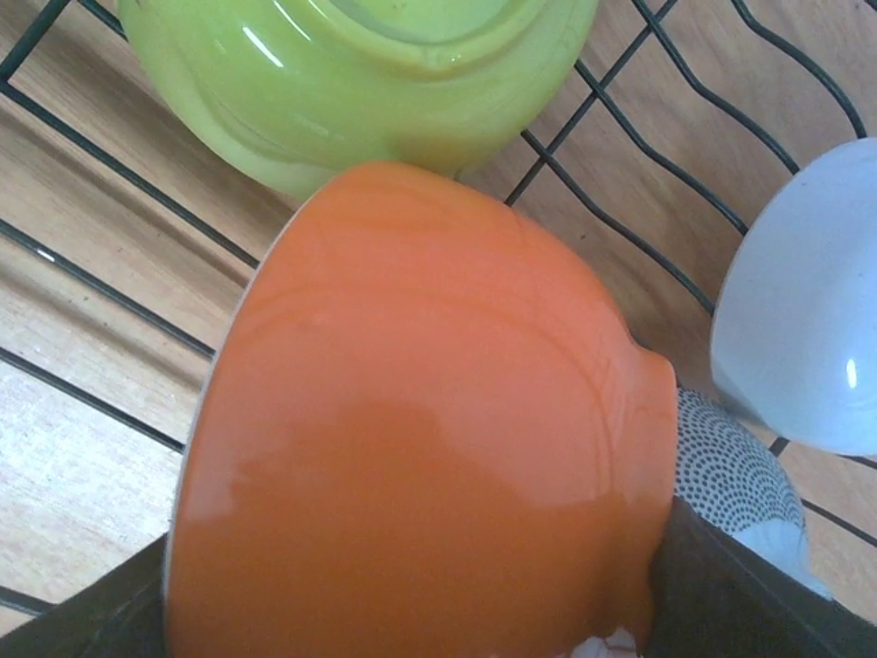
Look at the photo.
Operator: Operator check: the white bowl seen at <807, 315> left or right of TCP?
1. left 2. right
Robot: 2. right
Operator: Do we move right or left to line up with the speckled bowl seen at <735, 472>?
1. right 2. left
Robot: 1. right
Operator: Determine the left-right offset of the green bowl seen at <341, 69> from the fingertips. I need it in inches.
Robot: Left by 0.7 inches
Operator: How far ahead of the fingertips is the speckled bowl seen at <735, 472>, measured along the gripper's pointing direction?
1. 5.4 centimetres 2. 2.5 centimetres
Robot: 1. 5.4 centimetres
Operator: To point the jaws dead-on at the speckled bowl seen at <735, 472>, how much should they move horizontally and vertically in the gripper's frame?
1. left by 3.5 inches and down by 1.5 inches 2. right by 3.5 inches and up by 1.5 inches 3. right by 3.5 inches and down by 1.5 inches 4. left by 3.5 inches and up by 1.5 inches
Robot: 3. right by 3.5 inches and down by 1.5 inches
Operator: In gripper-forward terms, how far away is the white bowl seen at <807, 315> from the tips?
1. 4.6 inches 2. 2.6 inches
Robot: 2. 2.6 inches
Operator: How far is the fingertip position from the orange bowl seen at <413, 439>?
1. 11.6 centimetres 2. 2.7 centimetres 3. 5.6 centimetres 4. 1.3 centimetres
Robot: 2. 2.7 centimetres
